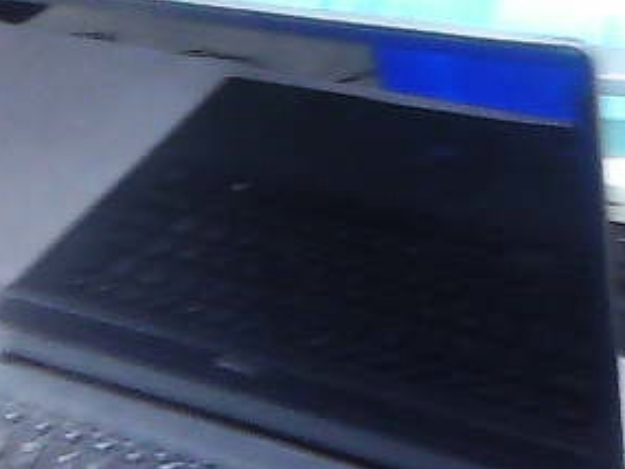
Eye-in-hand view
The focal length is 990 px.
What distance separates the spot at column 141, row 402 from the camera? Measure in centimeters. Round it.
46
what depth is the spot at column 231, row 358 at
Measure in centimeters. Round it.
42
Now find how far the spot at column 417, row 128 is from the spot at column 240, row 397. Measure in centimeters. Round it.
23
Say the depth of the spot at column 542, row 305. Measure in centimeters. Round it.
28
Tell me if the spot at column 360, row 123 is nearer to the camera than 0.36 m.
Yes
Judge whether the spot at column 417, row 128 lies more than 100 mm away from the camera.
Yes
